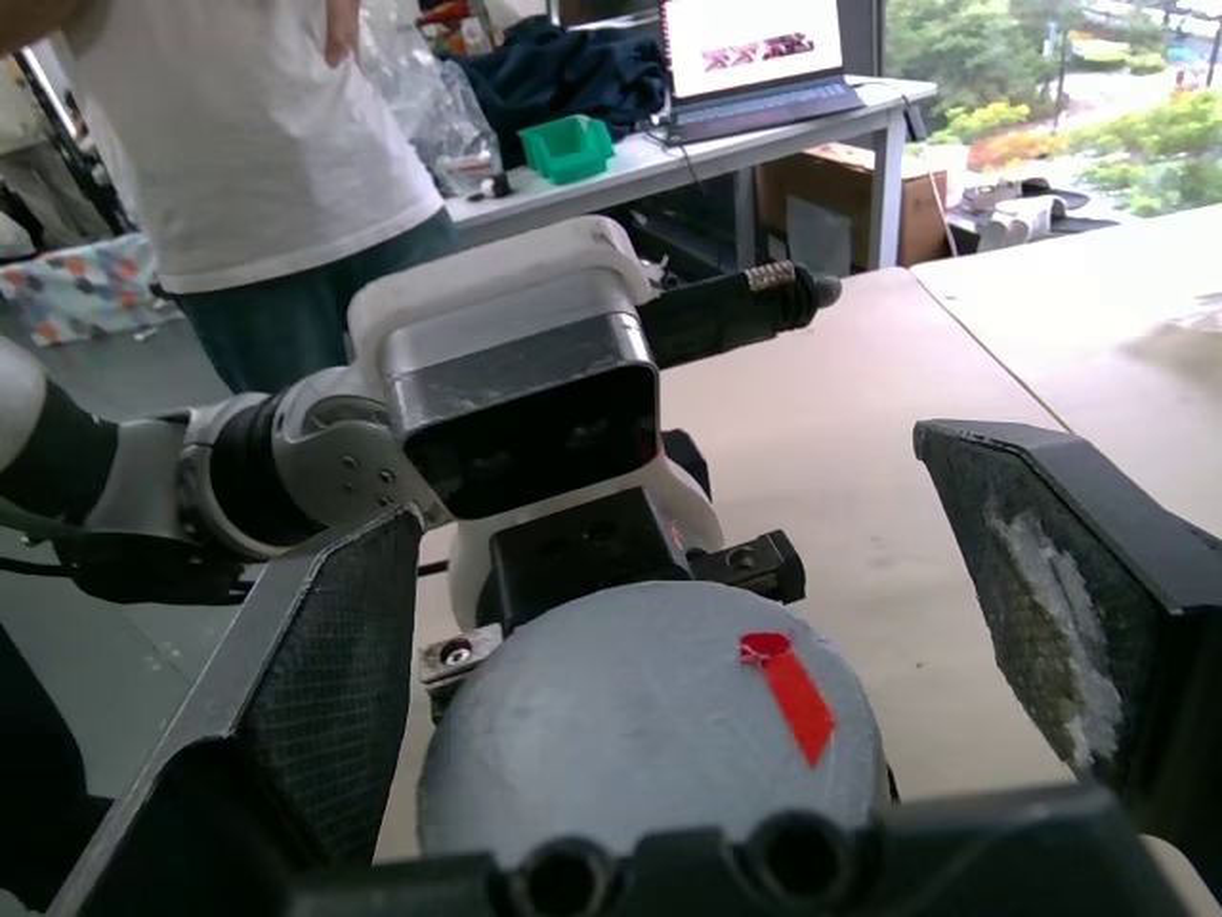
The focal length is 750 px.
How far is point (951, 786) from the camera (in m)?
0.253
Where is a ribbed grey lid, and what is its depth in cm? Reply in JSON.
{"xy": [650, 726], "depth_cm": 8.1}
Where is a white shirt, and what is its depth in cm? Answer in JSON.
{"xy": [247, 155], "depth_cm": 98.0}
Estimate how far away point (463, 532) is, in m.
0.142
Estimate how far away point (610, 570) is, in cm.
12.3
